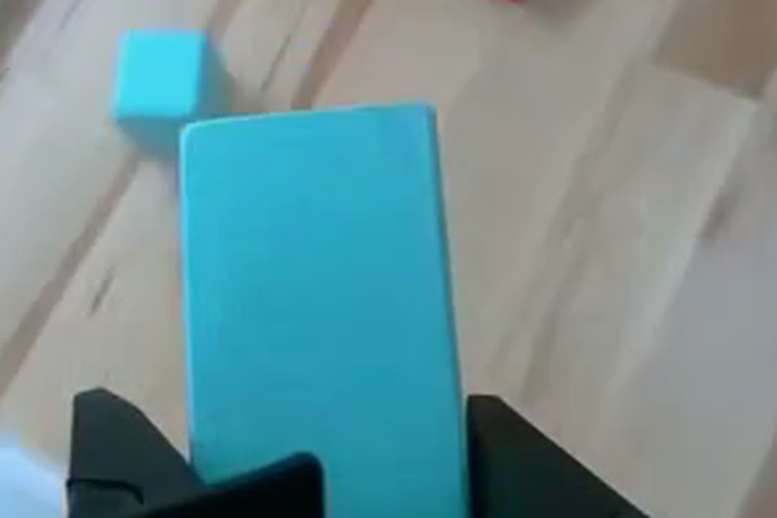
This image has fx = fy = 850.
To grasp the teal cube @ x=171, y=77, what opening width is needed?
Around 1.3in
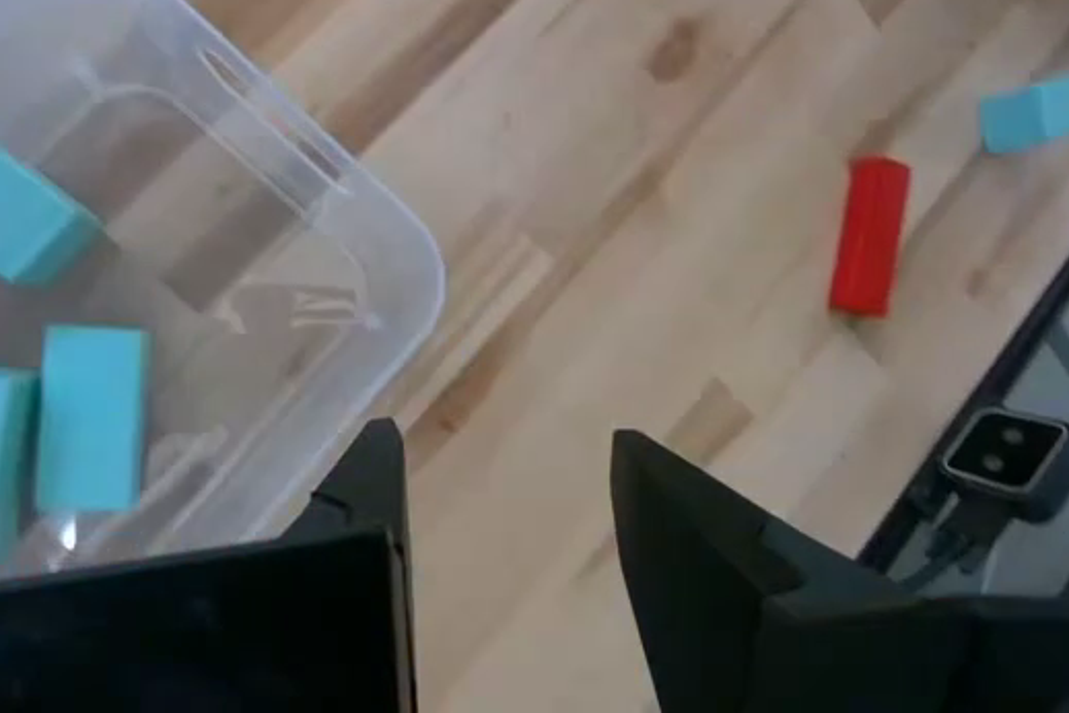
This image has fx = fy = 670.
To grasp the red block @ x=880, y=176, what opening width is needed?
Around 1.1in
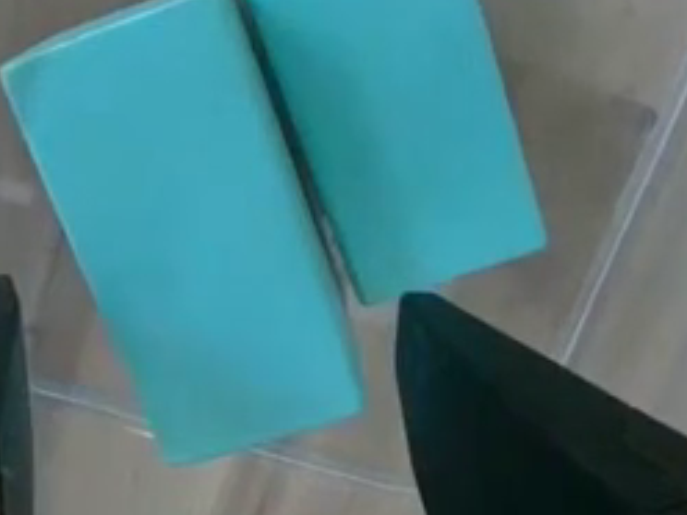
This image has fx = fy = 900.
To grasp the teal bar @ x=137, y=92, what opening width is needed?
Around 1.1in
